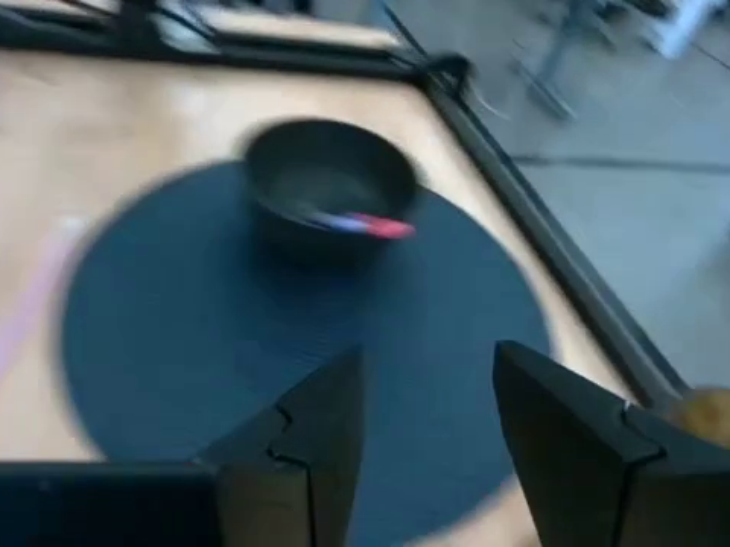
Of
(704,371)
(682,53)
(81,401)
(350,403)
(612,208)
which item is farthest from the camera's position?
(682,53)

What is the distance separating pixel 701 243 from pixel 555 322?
8.054ft

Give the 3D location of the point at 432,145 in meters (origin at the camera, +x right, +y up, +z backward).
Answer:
(0.083, 0.157, -0.599)

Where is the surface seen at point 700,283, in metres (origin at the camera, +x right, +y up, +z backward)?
(1.503, -0.044, -2.143)

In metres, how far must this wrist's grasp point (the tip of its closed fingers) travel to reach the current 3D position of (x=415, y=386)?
0.255

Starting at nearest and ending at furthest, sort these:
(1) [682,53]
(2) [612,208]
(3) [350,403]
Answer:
(3) [350,403] < (2) [612,208] < (1) [682,53]

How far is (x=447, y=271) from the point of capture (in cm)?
44.6

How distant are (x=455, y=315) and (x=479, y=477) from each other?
0.135m

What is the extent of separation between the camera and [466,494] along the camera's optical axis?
307 millimetres

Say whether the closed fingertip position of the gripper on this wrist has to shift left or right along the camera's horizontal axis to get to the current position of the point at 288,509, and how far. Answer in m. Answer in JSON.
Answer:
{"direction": "left", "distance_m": 0.022}

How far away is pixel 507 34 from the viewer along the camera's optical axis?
3.691 metres

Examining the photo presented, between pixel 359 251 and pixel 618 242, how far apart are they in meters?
2.164

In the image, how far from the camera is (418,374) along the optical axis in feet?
1.187

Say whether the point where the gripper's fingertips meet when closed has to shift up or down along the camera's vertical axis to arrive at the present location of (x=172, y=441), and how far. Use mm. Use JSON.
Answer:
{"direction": "down", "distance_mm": 80}

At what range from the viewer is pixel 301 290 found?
0.390m

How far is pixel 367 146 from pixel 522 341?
0.713 ft

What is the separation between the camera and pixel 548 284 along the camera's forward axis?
1.534ft

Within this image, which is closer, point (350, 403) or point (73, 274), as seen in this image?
point (350, 403)

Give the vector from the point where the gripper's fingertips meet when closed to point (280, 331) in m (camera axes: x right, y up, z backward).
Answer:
(-0.075, -0.024, -0.251)

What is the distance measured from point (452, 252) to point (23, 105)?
42.9 cm

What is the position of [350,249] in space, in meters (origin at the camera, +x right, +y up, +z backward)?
(-0.010, 0.018, -0.368)

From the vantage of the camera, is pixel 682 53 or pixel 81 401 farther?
pixel 682 53

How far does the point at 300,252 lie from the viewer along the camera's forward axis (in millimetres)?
384

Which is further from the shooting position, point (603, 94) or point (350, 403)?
point (603, 94)

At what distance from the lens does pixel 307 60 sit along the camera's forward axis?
0.642 m

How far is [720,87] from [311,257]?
5.014 metres

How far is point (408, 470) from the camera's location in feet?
1.017
